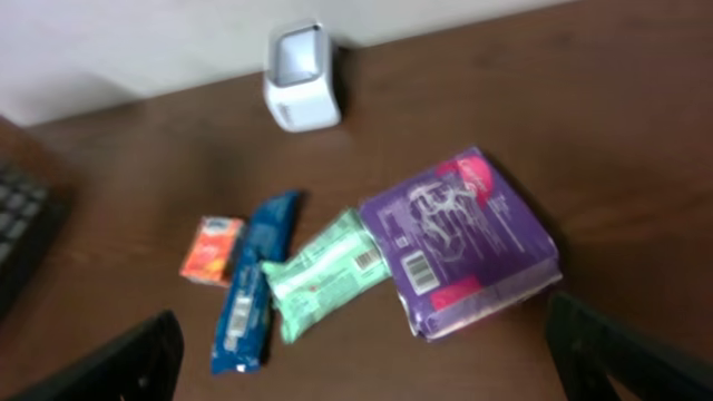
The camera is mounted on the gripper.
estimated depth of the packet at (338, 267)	33 centimeters
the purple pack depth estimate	27 centimeters
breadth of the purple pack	12 centimeters
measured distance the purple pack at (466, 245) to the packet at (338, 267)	12 centimeters
